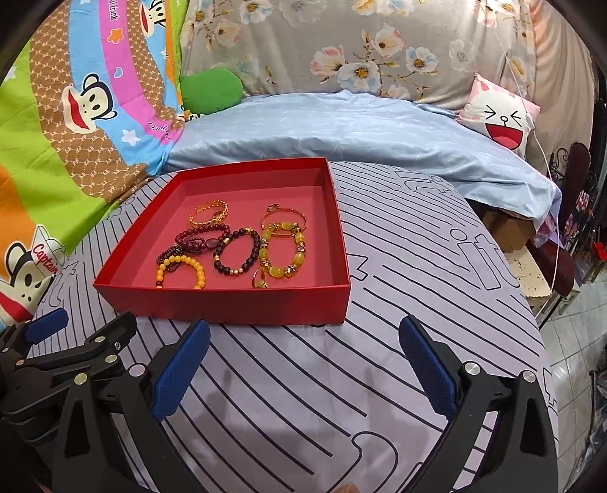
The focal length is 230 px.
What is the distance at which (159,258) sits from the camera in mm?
243

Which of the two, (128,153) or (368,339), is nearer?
(368,339)

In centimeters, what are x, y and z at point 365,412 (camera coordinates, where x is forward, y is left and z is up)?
(13.2, -4.1, -10.7)

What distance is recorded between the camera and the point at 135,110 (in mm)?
464

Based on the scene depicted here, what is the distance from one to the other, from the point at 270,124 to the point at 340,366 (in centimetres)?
62.3

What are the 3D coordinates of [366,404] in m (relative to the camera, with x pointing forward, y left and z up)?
(0.136, -0.043, -0.103)

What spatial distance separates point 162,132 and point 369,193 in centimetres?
61.8

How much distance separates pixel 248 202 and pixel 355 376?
269 mm

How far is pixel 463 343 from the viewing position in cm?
15.7

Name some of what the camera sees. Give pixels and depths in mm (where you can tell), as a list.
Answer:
- thin gold hoop [283, 222]
- chunky yellow bracelet [283, 250]
- striped cloth [417, 265]: 226 mm
- dark bead bracelet [237, 252]
- yellow bead bracelet [182, 269]
- red tray [235, 305]: 166 mm

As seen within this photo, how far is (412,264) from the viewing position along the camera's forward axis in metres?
0.226

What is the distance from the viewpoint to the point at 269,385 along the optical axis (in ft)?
0.495

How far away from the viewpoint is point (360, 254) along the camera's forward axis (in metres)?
0.242

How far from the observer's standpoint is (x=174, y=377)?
0.066 metres

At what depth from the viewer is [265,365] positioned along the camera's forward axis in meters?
0.162

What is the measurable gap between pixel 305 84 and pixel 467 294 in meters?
1.226

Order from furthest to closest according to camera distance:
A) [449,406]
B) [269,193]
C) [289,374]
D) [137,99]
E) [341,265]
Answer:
[137,99] > [269,193] > [341,265] > [289,374] > [449,406]

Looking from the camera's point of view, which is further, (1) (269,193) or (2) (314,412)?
(1) (269,193)
